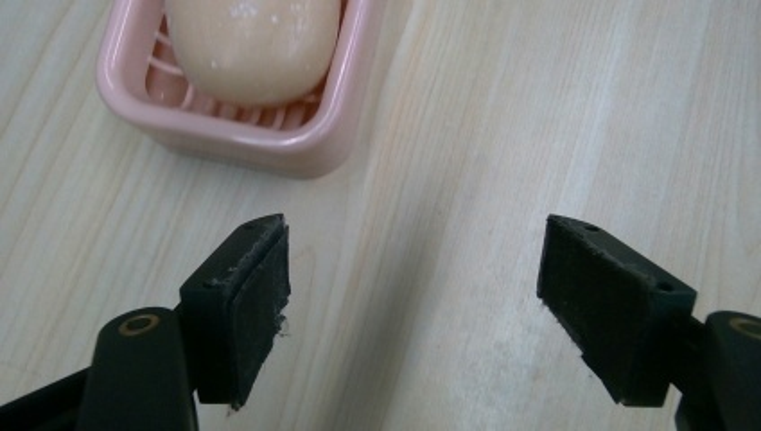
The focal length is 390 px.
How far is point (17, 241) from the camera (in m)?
0.154
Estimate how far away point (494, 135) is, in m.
0.160
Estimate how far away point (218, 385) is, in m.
0.070
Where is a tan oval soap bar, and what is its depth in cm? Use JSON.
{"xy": [255, 45], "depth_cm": 11.9}
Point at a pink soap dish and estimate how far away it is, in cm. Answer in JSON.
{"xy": [291, 139], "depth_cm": 12.5}
